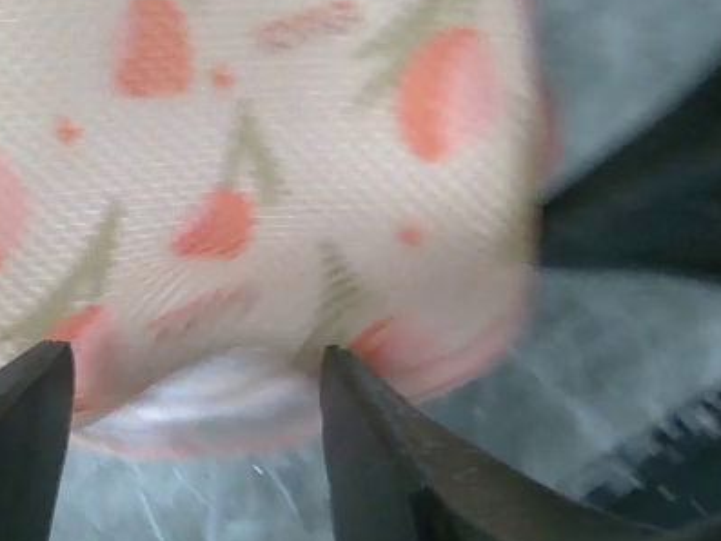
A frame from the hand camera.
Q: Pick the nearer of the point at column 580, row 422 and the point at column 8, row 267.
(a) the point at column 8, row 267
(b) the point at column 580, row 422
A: a
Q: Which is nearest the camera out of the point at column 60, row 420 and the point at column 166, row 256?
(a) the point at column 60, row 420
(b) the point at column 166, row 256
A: a
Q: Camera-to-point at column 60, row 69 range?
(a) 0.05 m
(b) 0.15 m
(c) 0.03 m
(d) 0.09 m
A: b
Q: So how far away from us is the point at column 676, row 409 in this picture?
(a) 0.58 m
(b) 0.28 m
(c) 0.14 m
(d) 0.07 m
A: b
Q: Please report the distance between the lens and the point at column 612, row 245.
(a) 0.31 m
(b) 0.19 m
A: b
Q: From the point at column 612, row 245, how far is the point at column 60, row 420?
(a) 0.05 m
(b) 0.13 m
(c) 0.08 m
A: b
